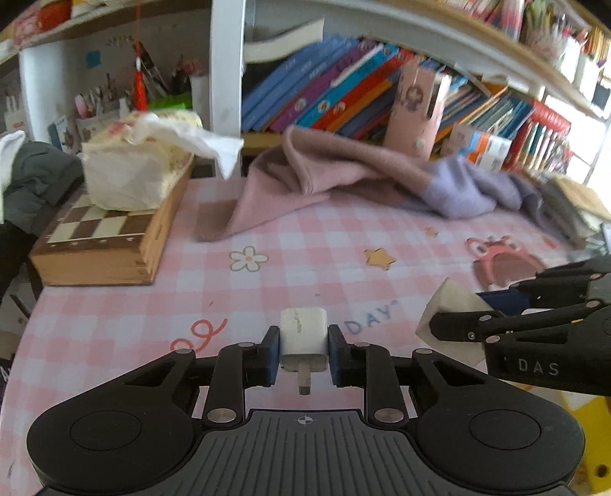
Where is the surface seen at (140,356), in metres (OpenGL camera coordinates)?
(-0.133, -0.075, -0.192)

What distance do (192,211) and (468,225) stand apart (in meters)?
0.397

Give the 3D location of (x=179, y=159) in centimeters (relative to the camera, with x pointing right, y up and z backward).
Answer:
(-12.0, 9.8, -23.8)

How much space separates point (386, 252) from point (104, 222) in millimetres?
305

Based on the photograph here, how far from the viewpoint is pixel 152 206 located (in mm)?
243

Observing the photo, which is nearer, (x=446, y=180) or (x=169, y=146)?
(x=169, y=146)

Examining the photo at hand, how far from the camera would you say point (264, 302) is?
9.79 inches

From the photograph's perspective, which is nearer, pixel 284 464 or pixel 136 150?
pixel 284 464

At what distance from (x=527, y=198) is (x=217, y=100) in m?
0.592

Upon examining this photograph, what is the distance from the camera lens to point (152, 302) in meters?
0.231

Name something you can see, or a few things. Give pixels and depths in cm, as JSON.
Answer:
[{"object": "white charger plug", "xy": [304, 338], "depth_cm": 13.3}, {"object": "block", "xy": [451, 305], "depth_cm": 16.5}, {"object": "pink checked tablecloth", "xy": [306, 252], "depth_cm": 30.3}, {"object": "bookshelf", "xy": [344, 99], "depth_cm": 42.5}, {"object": "tissue pack", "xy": [130, 172], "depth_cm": 21.3}, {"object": "wooden chessboard box", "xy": [103, 244], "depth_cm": 21.0}]

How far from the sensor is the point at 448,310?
0.164 m

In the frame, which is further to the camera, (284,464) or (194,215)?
(194,215)

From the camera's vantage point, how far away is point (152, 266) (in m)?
0.242

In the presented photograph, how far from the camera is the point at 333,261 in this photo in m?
0.297

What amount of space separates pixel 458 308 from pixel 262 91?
1.400 feet

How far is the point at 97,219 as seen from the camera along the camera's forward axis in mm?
233

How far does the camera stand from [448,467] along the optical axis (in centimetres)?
4.0
